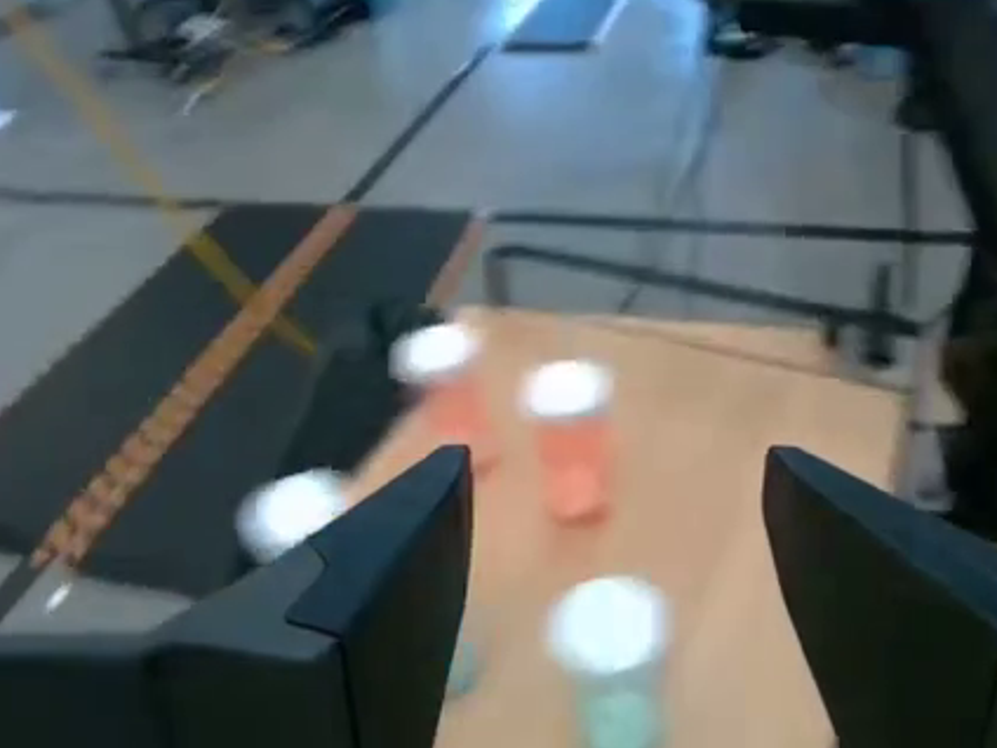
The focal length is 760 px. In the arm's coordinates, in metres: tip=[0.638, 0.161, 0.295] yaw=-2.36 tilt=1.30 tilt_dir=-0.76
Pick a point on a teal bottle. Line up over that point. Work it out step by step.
Teal bottle: at (610, 671)
Spot straight below the gripper: below the image
Error right in the image ≈ -0.004 m
Error up in the image ≈ 0.024 m
Image right, in the arm's axes = (cos(yaw), sin(yaw)) = (cos(-2.36), sin(-2.36)) = (-0.710, -0.704)
Image up, in the arm's axes = (-sin(yaw), cos(yaw)) = (0.704, -0.710)
Move = error right × image right + error up × image up = -0.004 × (-0.710, -0.704) + 0.024 × (0.704, -0.710) = (0.020, -0.014) m
Target = tip + move = (0.638, 0.161) + (0.020, -0.014) = (0.658, 0.147) m
Length of the move = √(0.020² + (-0.014)²) = 0.024 m
Lined up to begin with (within 0.02 m)? 0.024 ≥ 0.02, so no
